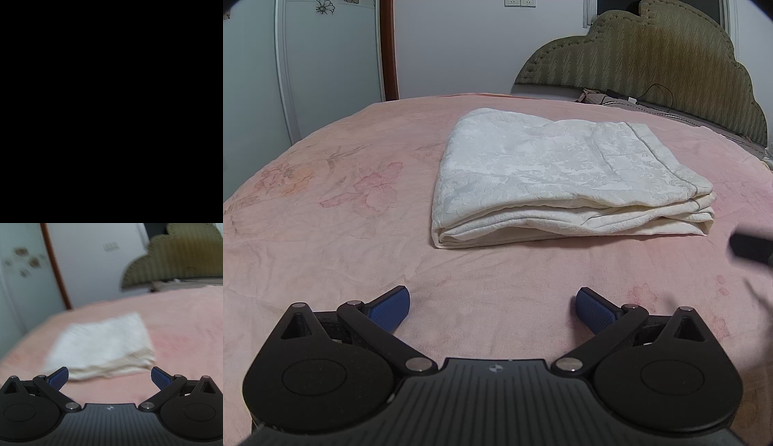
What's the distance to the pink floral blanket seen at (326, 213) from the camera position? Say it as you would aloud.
Twenty centimetres
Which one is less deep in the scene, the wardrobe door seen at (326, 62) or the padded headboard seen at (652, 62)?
The wardrobe door
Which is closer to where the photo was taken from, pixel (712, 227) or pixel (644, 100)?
Pixel (712, 227)
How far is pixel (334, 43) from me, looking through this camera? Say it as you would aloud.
Seventy-six centimetres
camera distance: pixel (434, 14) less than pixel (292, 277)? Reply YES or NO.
NO
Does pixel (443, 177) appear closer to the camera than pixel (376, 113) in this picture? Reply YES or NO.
YES
